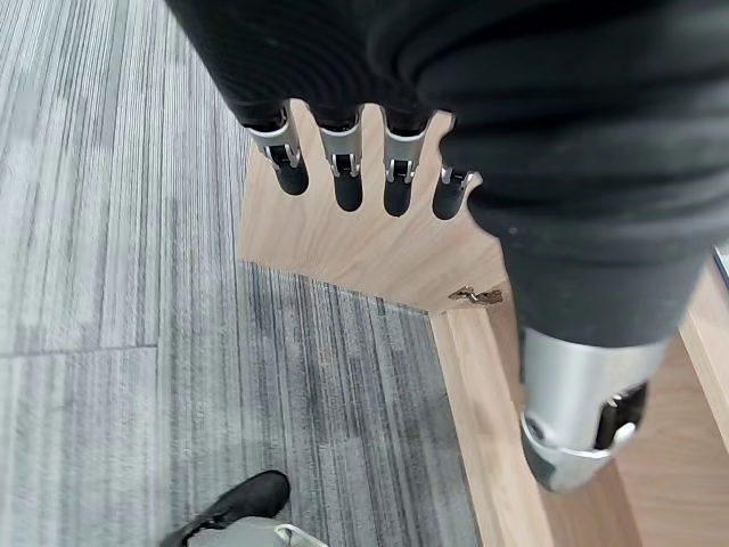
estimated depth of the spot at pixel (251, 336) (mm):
602
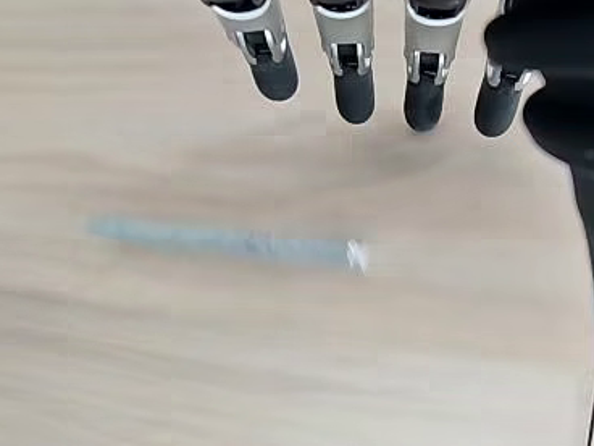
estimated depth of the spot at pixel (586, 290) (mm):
333
